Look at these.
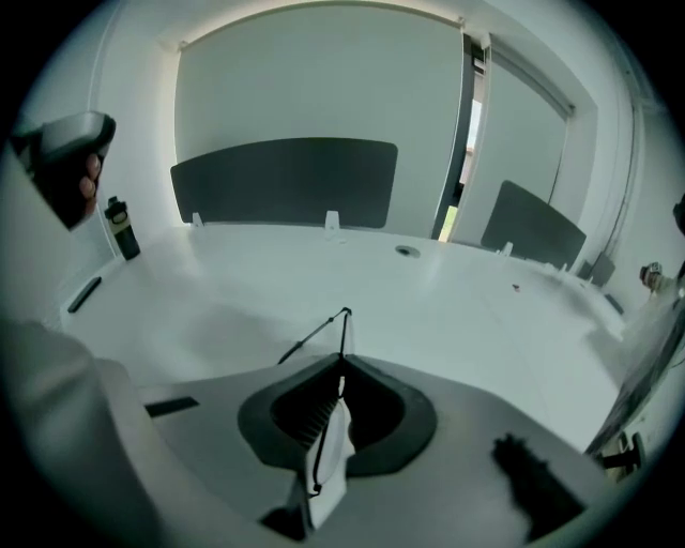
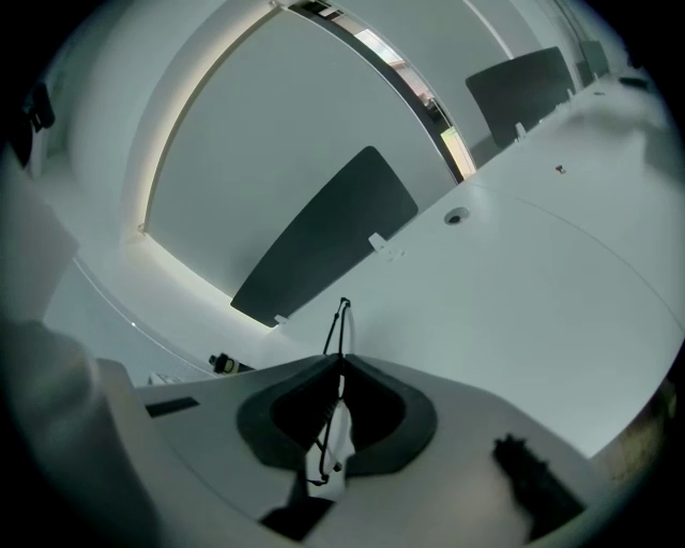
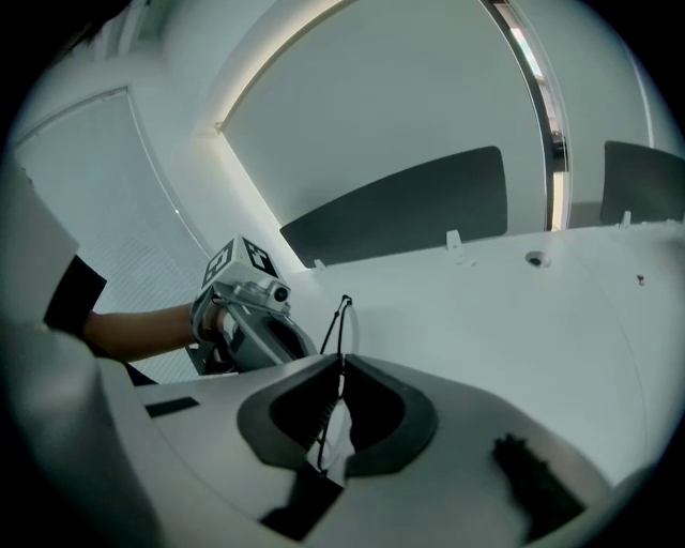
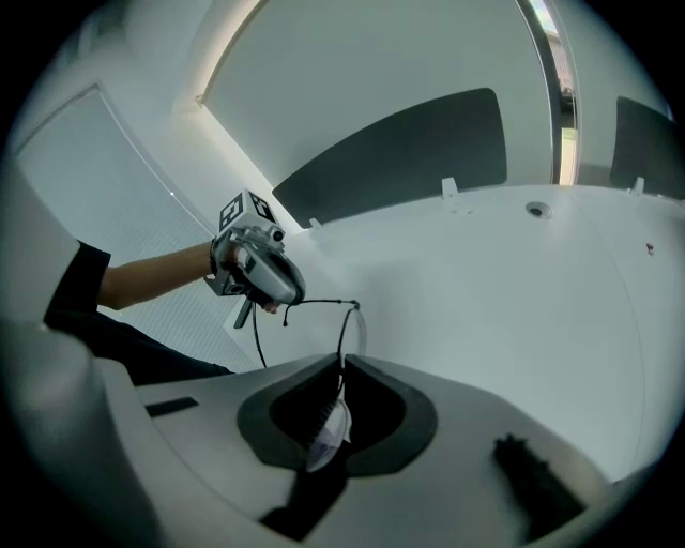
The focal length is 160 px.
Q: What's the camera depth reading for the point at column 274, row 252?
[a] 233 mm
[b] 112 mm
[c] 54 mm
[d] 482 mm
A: a
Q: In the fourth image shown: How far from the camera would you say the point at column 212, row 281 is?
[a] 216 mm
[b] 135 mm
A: a
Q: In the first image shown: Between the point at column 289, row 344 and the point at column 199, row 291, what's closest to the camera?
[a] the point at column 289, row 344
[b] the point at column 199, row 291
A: a
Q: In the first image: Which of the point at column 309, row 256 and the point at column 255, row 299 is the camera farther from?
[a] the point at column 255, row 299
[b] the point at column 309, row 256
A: b
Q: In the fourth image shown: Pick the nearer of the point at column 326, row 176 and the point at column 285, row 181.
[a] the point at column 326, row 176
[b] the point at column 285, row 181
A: a
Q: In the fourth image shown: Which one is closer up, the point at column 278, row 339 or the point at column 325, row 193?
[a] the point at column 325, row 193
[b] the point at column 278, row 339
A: b
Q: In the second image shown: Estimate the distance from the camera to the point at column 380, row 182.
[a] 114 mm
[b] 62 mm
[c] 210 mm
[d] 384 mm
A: d
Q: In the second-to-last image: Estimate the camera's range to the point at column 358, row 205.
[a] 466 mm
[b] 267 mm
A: a
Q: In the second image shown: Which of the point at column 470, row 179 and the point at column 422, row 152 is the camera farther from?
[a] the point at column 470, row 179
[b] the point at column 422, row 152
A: b
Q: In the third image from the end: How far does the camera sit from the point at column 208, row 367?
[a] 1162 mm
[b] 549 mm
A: b
